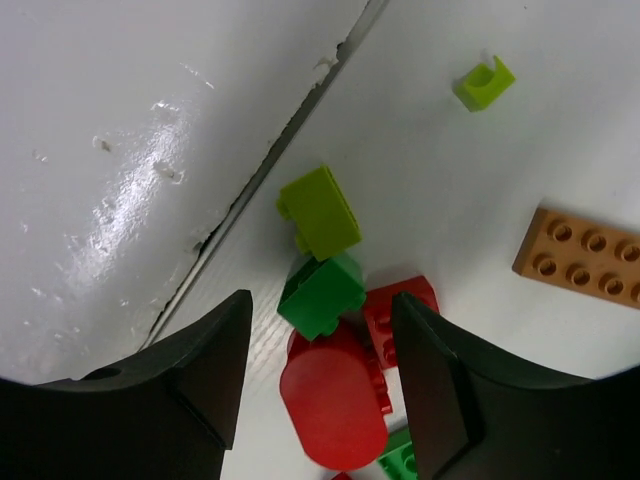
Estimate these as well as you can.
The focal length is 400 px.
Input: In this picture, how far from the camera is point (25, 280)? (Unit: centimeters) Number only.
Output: 17.9
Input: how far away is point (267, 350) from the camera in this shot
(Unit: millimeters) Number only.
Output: 194
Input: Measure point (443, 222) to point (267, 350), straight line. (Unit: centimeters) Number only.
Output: 10.4
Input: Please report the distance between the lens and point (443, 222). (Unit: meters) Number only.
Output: 0.178
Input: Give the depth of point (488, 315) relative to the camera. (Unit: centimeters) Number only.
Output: 18.9
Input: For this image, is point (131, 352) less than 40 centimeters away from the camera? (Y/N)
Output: Y.
